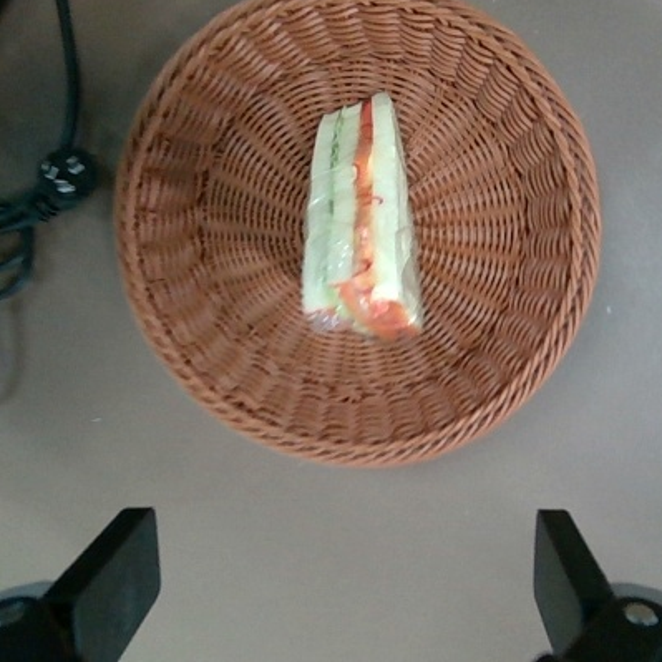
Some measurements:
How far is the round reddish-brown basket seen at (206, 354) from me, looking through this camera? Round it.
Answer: Looks like 43 centimetres.
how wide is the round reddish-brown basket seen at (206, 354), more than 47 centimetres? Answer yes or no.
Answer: no
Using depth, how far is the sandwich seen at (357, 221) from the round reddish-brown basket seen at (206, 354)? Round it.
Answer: That's roughly 16 centimetres.
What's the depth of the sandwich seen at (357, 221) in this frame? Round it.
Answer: Estimated at 33 centimetres.
